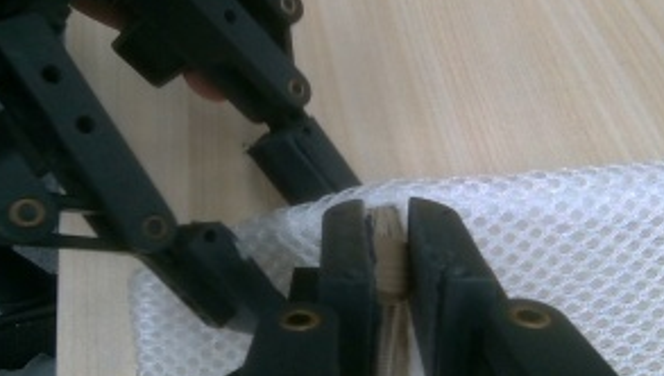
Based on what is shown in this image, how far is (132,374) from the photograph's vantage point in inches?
5.94

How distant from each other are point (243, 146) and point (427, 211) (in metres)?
0.10

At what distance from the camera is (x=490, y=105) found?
17.2 centimetres

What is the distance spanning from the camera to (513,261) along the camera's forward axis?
0.15m

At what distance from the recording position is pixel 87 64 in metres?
0.20

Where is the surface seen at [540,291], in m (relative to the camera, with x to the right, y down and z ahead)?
(0.063, 0.031, 0.145)

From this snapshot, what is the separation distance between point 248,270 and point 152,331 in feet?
0.19

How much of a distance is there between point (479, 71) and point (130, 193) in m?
0.13

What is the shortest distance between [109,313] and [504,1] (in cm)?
17.9

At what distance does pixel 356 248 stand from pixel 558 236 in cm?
9.2

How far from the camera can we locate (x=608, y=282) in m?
0.14

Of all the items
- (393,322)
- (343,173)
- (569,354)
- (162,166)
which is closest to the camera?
(569,354)

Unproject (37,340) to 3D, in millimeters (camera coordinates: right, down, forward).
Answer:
(-188, 98, 312)

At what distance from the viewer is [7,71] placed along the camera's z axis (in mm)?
99

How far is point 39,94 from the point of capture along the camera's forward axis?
0.324 feet

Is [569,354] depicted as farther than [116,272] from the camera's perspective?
No

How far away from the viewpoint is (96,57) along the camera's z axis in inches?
7.85

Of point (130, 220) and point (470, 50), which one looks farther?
point (470, 50)

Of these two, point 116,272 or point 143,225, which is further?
point 116,272

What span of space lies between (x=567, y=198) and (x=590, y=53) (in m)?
0.06

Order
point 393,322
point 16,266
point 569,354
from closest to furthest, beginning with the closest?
point 569,354
point 393,322
point 16,266

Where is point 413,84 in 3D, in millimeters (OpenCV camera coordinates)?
(30, -37, 178)

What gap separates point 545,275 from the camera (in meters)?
0.15
